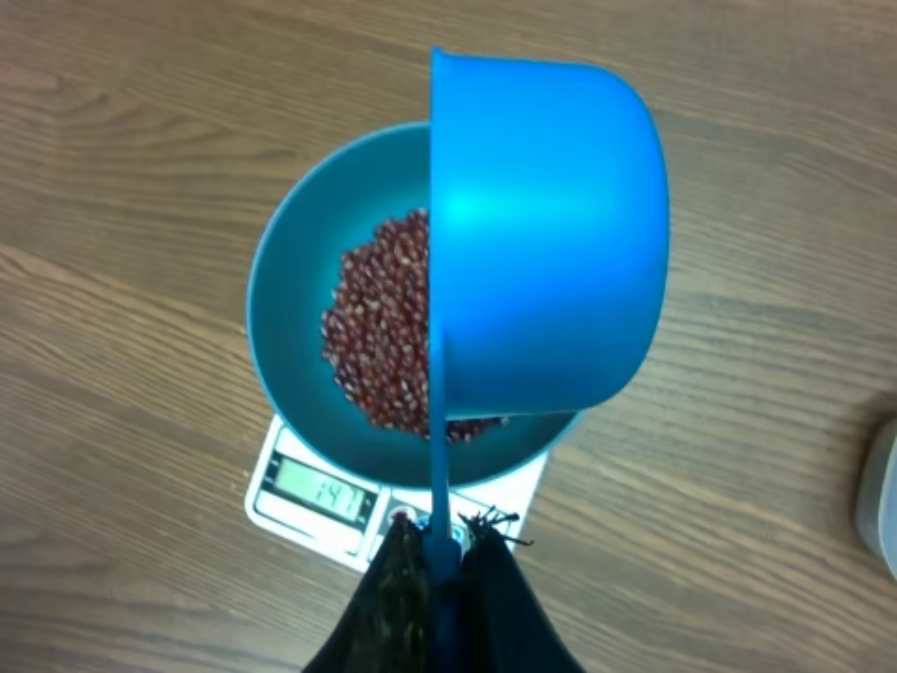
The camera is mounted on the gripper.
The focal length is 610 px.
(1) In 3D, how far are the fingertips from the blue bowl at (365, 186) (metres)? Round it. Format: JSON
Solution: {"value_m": 0.25}
